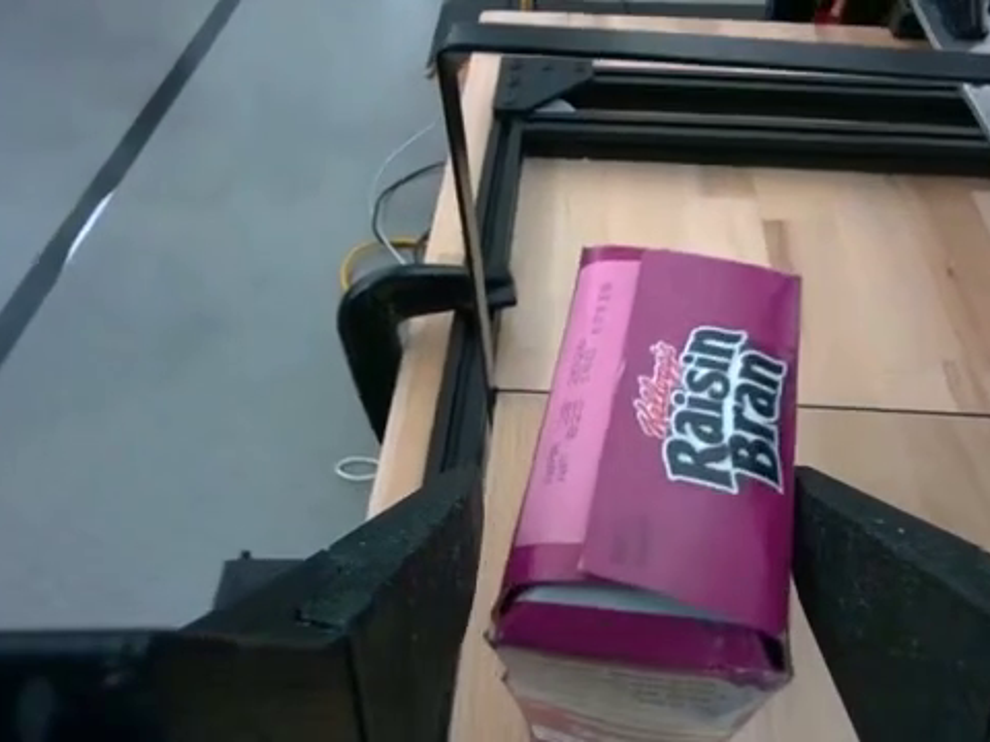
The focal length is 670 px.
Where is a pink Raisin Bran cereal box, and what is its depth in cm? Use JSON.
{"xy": [638, 635], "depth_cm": 8.5}
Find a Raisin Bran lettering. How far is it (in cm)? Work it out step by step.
Position in the image: (706, 405)
Edge pixels: (634, 406), (778, 412)
Apparent size = sqrt((778 - 634)**2 + (412 - 406)**2) = 144 px
True size ~ 2.2 cm
Distance = focal length * true size / apparent size = 670 * 2.2 / 144 = 10.2 cm
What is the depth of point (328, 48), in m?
2.048
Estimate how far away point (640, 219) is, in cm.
37.5
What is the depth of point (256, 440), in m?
1.240
